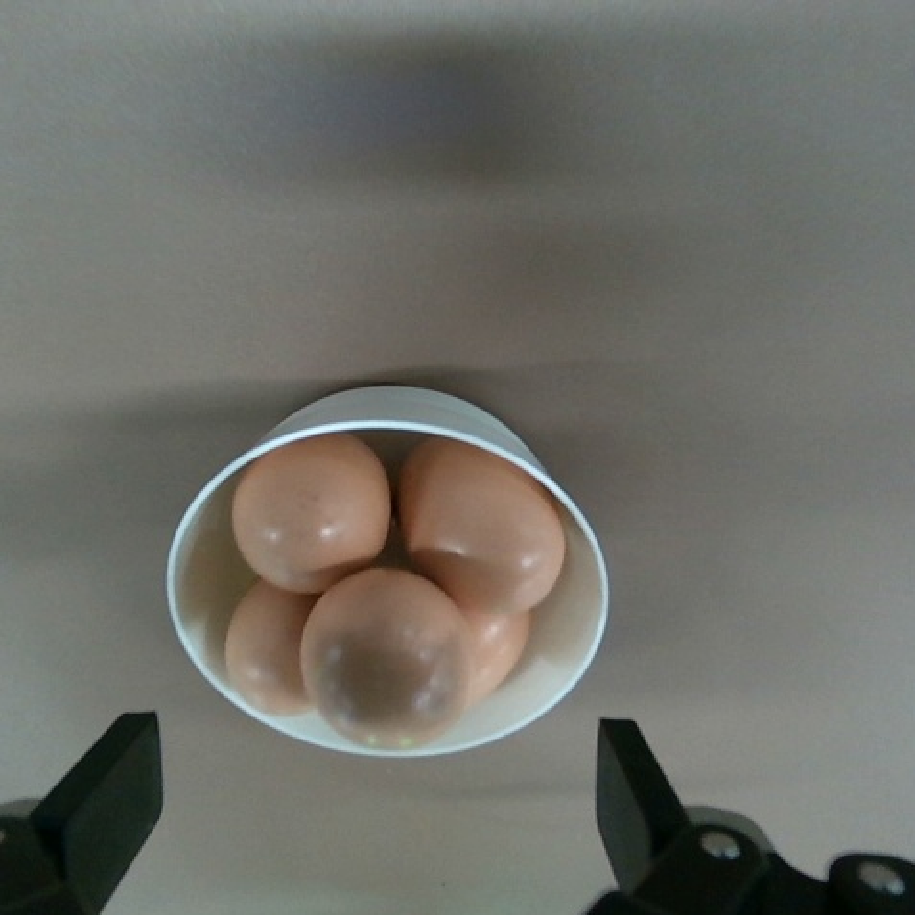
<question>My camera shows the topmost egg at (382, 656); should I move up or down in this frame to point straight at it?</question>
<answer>up</answer>
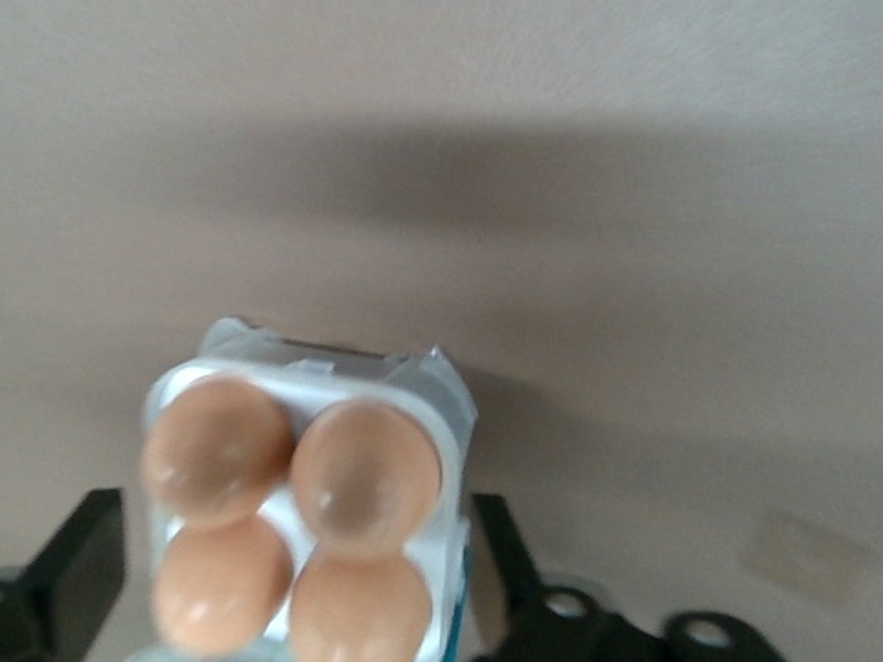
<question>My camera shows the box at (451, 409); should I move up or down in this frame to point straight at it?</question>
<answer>up</answer>
